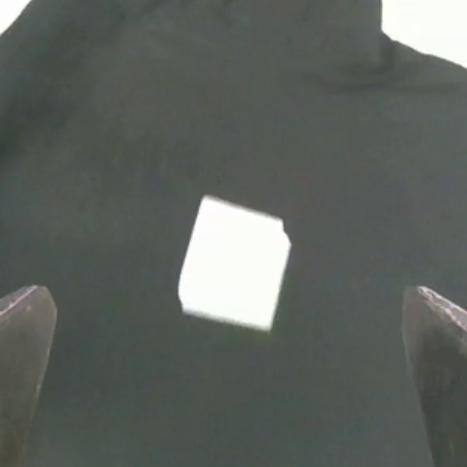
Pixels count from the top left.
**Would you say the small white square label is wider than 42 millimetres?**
Yes

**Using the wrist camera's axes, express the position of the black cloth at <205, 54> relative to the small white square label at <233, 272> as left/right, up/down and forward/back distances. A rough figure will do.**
Left: 15 millimetres, up: 117 millimetres, forward: 3 millimetres

